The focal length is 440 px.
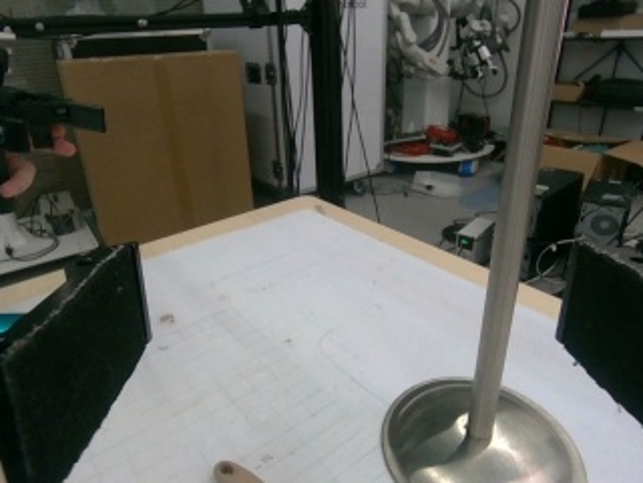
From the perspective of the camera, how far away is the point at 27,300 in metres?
0.572

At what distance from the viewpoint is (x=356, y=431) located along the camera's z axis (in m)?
0.362

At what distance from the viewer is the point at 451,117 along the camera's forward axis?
3410 millimetres

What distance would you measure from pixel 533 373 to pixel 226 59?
186.1 centimetres

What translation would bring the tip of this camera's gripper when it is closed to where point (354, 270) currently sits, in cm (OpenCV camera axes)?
(4.0, 3.4, 48.9)

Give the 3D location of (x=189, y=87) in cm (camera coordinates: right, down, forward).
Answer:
(-56.7, -66.3, 185.8)

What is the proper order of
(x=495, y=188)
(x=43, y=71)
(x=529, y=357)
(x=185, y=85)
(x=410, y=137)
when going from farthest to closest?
(x=410, y=137)
(x=495, y=188)
(x=43, y=71)
(x=185, y=85)
(x=529, y=357)

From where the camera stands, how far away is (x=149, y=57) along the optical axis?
1.738 meters

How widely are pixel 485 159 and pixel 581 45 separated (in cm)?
88.3

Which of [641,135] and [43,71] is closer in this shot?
[43,71]

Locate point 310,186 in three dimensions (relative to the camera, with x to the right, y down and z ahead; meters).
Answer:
(-0.053, -0.257, 2.036)

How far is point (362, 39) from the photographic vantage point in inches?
90.48

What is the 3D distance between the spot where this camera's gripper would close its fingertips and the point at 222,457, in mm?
296

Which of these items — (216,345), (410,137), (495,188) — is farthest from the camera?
(410,137)

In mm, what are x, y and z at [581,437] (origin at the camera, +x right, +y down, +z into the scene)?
(205, 155, 351)

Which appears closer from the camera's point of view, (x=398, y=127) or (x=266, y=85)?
(x=266, y=85)

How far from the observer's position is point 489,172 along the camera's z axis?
2.842 m

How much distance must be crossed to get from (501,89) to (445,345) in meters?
3.154

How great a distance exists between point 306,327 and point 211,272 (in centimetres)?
19.2

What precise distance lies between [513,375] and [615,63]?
3.031m

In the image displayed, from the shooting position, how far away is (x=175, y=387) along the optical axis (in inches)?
16.28

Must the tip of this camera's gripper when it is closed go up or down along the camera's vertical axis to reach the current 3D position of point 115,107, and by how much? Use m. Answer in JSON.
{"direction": "up", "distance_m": 0.555}

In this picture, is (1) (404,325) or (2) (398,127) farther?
(2) (398,127)

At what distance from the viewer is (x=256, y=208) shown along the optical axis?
7.708 feet

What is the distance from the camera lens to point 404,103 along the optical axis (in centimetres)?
300.4

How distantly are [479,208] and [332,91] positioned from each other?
124.7 cm

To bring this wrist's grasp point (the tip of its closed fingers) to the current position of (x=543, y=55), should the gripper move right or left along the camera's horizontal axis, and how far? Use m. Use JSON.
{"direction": "right", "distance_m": 0.106}
